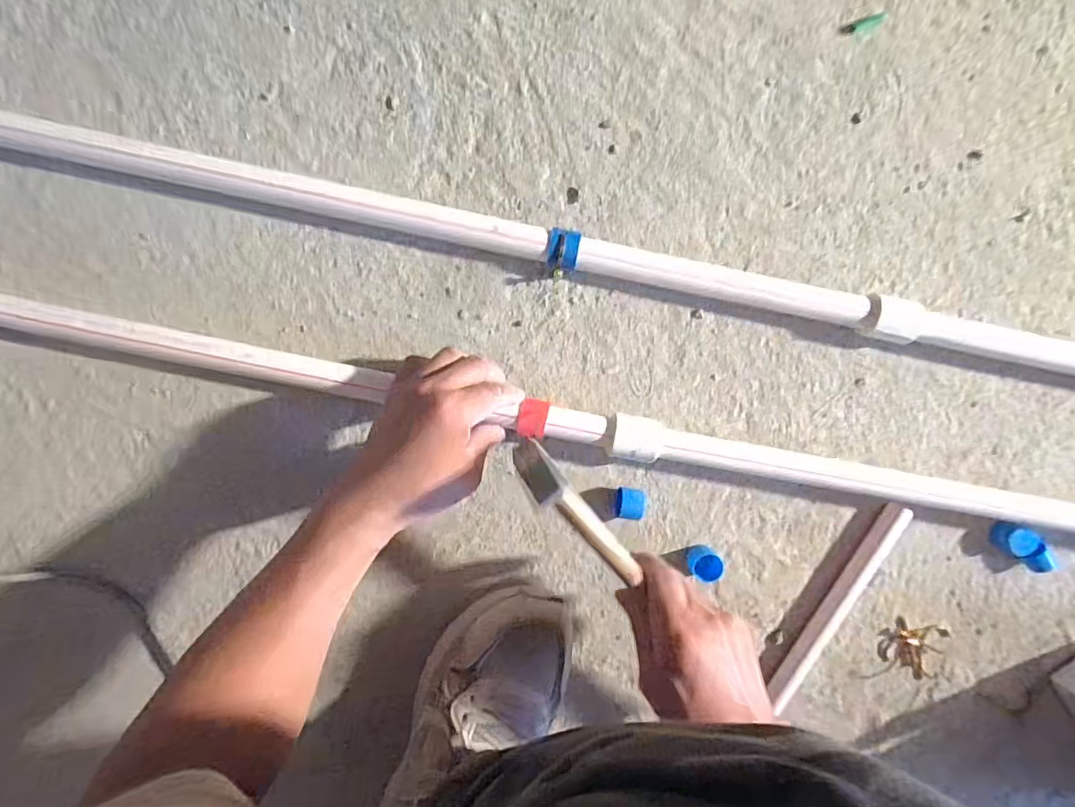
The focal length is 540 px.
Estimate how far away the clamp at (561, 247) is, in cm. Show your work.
Endpoints: (566, 229), (559, 270)
Actual size: about 3.4 cm
Size in pixels = sqrt((566 - 559)^2 + (270 - 229)^2) = 42 px
Depth = focal length * actual size / size in pixels = 540 * 3.4 / 42 = 43.7 cm
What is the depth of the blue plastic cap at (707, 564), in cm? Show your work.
Endpoints: (686, 563), (724, 563)
Actual size: about 3.4 cm
Size in pixels = 724 - 686 = 38 px
Depth = focal length * actual size / size in pixels = 540 * 3.4 / 38 = 48.3 cm
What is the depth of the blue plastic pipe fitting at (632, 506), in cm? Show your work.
Endpoints: (631, 488), (631, 520)
Actual size: about 2.8 cm
Size in pixels = 520 - 488 = 32 px
Depth = focal length * actual size / size in pixels = 540 * 2.8 / 32 = 47.2 cm
